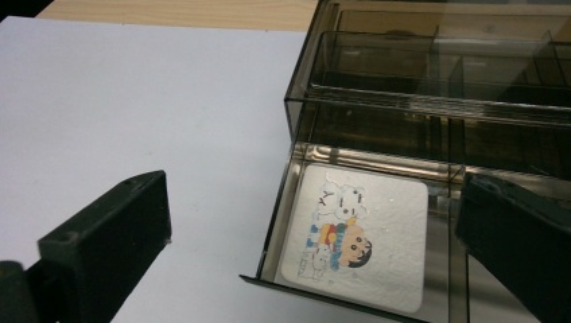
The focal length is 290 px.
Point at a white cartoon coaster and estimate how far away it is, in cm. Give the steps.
Position in the image: (353, 252)
Endpoints: (290, 223), (425, 249)
Size in the image = √((425 − 290)² + (249 − 223)²) = 137 px
Physical size ≈ 5.7 cm
Distance from the camera = focal length × physical size / size in the image = 290 × 5.7 / 137 = 12.1 cm
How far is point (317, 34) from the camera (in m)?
0.160
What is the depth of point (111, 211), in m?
0.063
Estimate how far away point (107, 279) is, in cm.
6.2
